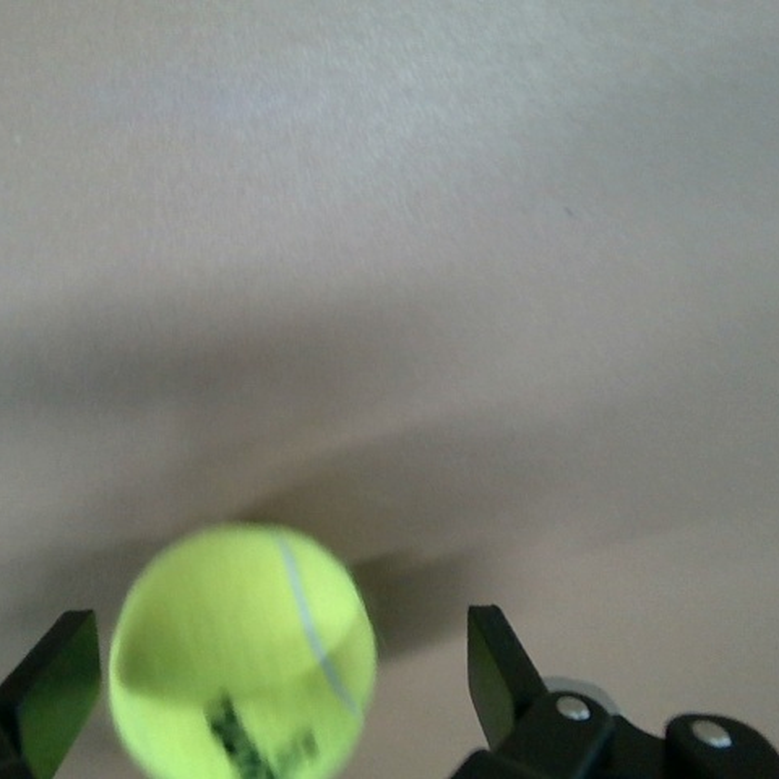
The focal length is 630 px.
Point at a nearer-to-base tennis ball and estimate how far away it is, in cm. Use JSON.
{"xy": [244, 653], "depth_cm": 13.2}
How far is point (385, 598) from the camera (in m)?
0.197
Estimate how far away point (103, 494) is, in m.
0.185
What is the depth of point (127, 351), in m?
0.173
